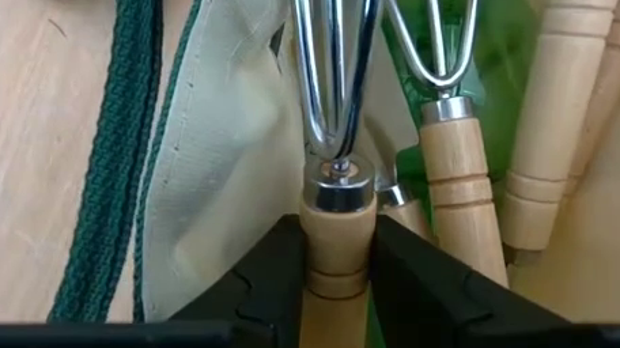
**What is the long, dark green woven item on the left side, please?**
A fabric strap

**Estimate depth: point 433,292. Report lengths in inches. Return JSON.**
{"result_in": 2.7}

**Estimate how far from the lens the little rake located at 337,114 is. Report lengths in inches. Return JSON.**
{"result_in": 3.6}

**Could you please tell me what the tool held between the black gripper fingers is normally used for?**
It is normally used for loosening or raking soil in a garden.

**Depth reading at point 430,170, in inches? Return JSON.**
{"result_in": 4.8}

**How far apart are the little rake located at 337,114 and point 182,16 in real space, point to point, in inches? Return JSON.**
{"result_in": 6.2}

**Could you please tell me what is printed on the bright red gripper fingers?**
The gripper fingers are black, not red.

